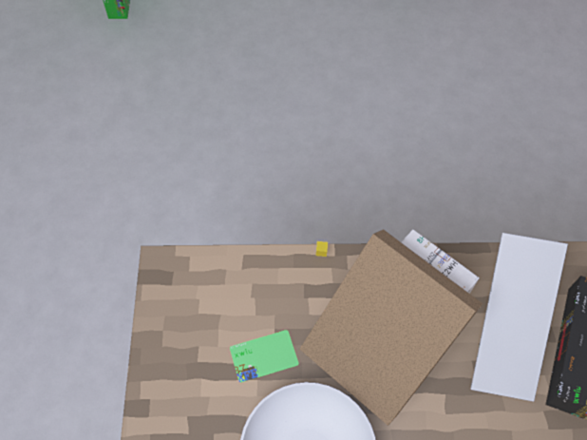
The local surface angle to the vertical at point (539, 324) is 55 degrees.
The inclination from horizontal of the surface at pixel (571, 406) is 89 degrees.
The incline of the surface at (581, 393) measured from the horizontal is 0 degrees.
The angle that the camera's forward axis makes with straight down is 30 degrees.
